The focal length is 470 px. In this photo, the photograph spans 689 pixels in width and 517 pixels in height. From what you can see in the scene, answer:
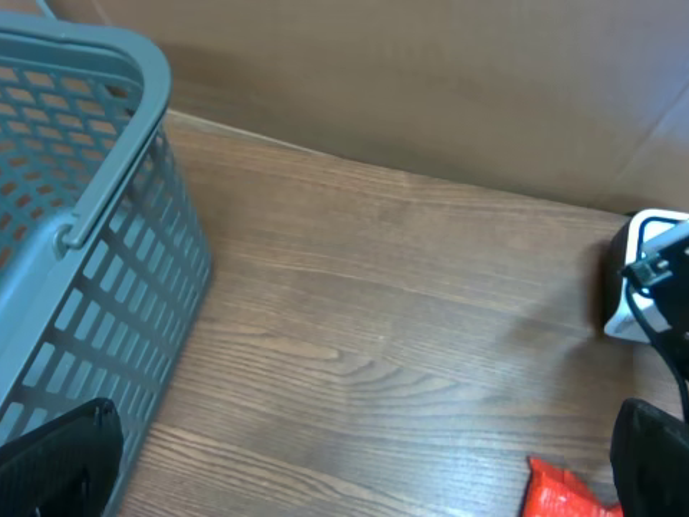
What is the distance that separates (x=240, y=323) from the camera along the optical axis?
53.9 cm

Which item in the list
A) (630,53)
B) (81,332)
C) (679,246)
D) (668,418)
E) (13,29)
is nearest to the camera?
(668,418)

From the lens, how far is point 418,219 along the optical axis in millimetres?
588

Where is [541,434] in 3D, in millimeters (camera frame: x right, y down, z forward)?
(202, 180, 467)

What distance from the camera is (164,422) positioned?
49.4 centimetres

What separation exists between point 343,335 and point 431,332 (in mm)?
98

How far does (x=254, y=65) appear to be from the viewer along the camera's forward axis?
0.571 metres

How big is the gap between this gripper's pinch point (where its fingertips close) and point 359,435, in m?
0.410

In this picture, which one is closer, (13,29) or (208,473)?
(13,29)

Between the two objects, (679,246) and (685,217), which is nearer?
(679,246)

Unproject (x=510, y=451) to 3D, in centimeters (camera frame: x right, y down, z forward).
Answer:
(16.7, 19.5, 46.2)

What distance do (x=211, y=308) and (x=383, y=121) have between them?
308 millimetres

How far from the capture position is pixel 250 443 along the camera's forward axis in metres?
0.480

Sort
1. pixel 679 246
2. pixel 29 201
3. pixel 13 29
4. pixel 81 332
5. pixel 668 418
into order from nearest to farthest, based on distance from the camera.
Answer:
1. pixel 668 418
2. pixel 679 246
3. pixel 13 29
4. pixel 81 332
5. pixel 29 201

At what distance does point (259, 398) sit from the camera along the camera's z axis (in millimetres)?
500

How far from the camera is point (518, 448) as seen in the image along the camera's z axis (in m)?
0.462

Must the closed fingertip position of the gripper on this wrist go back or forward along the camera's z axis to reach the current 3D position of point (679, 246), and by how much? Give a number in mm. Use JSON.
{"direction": "forward", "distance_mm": 227}

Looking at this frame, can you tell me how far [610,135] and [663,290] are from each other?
215 mm

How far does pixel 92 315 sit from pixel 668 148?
1.823 feet

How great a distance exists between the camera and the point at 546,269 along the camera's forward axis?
1.798ft

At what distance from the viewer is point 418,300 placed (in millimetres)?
539

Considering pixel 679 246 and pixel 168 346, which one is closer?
pixel 679 246

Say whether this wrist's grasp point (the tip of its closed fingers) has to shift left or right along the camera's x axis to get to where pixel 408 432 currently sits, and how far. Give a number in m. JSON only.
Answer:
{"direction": "right", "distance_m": 0.064}

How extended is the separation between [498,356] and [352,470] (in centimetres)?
19.6

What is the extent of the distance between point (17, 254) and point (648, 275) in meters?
0.663

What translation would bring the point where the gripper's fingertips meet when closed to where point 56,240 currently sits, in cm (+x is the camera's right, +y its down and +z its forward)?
(-17.8, -4.5, 19.4)

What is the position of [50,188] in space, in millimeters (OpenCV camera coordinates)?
(-354, -84, 571)
